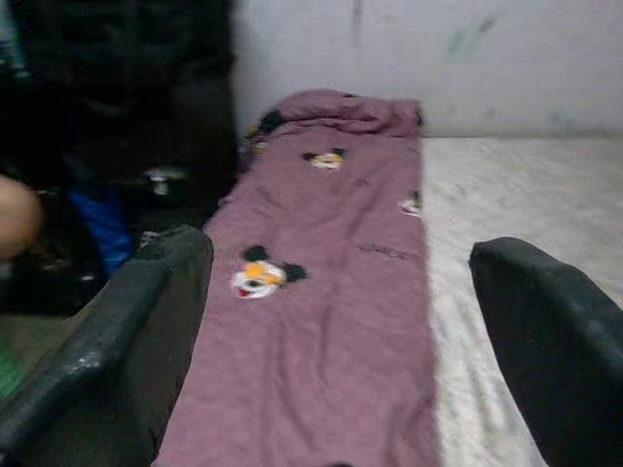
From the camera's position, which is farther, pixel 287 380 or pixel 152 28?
pixel 152 28

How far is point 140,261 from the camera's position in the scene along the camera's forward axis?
7.5cm

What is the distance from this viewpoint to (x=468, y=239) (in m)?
0.75

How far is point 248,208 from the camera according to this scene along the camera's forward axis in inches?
33.43

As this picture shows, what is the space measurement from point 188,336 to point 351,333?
47.3 cm

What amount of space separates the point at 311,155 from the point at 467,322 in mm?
651

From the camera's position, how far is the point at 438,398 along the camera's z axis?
1.534ft

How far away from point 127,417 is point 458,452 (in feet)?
1.47

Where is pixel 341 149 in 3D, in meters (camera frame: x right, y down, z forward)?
(0.085, -0.220, 1.093)

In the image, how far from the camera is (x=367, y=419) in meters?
0.42

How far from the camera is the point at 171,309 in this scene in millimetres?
72

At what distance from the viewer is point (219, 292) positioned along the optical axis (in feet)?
2.08

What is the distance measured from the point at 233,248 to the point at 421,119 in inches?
28.08

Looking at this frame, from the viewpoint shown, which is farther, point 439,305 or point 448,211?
point 448,211

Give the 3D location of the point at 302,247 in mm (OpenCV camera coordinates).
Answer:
(-15, 33, 721)

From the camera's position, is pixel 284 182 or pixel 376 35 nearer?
pixel 284 182

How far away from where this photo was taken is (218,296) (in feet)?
2.06
